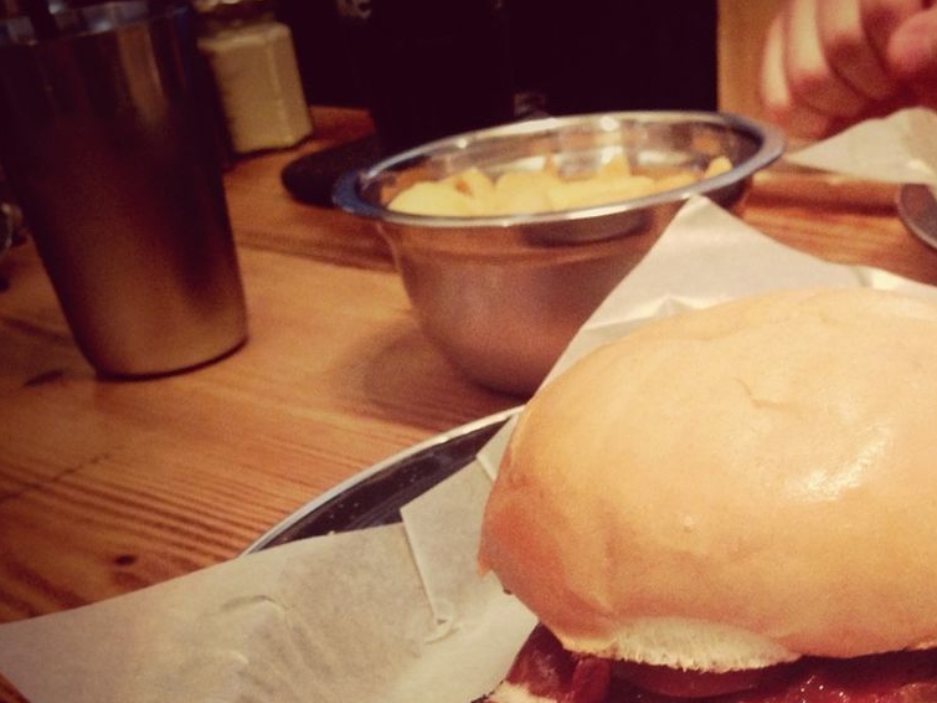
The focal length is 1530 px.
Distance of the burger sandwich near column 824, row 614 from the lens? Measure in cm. 27.2
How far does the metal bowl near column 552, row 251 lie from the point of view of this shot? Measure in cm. 39.5
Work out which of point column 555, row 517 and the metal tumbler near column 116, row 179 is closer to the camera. point column 555, row 517
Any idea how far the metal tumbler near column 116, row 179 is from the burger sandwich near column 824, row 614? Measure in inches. 11.1
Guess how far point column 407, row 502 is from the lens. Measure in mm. 356
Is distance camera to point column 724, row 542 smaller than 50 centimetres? Yes
